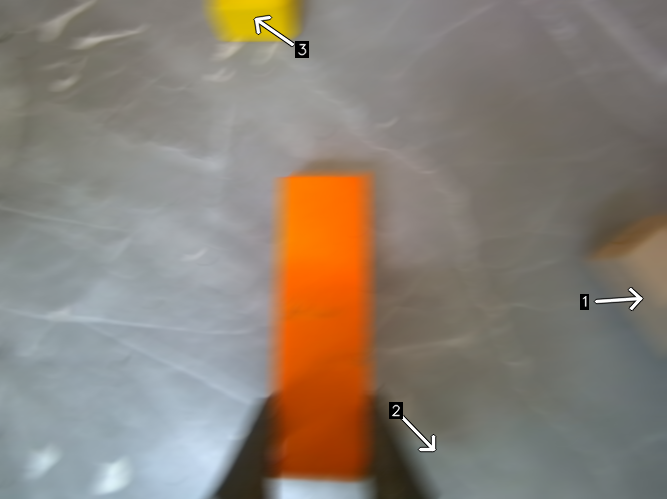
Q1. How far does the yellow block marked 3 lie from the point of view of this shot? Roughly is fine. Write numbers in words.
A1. Eleven centimetres.

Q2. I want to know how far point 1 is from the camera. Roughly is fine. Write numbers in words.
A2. Ten centimetres.

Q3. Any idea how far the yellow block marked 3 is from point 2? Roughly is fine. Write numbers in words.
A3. Seventeen centimetres.

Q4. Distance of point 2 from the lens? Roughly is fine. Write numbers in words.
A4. Eleven centimetres.

